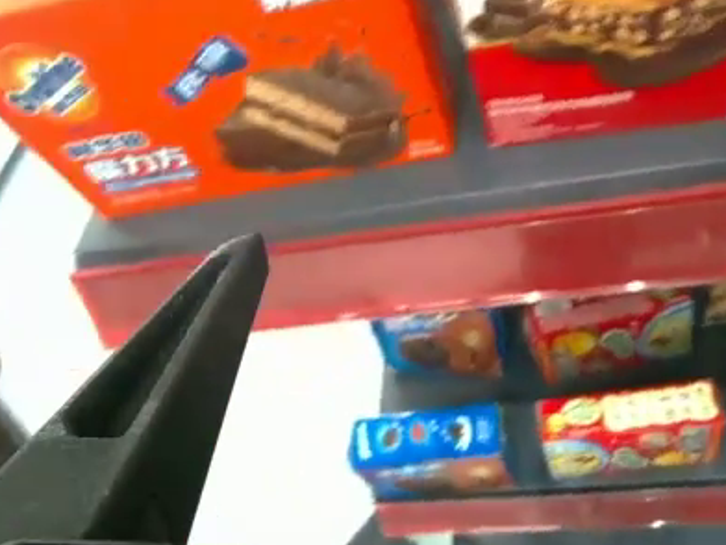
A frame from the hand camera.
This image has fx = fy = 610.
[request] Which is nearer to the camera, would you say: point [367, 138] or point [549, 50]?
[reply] Point [549, 50].
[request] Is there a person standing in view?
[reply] No, nobody is visible.
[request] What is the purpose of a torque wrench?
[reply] Tightening fasteners to a specified torque.
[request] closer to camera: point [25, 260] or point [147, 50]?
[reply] Point [147, 50].
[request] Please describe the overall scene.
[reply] The photo shows packaged goods in colourful boxes arranged on dark shelves with red front edges. A dark gripper finger extends into view from the lower left, and the background on that side is very bright. The image is somewhat blurred and tilted.
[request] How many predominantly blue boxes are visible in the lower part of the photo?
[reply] There are two predominantly blue boxes.
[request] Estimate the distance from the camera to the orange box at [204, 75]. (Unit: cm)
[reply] 22.3 cm.
